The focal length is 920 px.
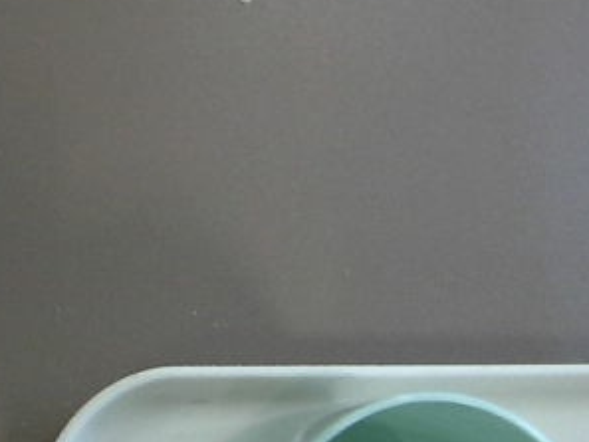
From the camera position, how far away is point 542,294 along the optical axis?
1.013 ft

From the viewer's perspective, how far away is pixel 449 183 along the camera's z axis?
302mm

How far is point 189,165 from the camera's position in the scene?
27.3 centimetres

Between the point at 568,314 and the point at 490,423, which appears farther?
the point at 568,314

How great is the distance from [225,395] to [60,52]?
109 mm

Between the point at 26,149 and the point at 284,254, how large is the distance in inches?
3.25

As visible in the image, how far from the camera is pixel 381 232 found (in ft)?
0.959

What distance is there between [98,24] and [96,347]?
0.310 ft

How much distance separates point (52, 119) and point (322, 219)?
87 mm

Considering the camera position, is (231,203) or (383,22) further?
(383,22)

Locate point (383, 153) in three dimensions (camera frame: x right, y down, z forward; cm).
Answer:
(2.8, -2.1, 29.5)

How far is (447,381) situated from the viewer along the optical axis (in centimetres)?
28.5

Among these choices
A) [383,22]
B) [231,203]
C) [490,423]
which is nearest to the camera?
[490,423]

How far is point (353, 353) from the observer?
0.936 feet

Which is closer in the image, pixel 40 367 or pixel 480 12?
pixel 40 367

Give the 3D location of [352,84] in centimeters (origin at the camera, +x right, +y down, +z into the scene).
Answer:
(1.8, -4.4, 29.4)

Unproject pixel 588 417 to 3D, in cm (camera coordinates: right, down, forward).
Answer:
(9.0, 6.0, 30.4)

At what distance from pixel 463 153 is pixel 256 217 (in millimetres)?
74

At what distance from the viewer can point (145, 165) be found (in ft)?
0.881

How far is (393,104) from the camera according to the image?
29.9 cm

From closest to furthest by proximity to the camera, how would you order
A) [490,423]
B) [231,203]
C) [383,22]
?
1. [490,423]
2. [231,203]
3. [383,22]

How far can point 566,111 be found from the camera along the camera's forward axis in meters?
0.320

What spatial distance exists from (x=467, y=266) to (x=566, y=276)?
0.036m
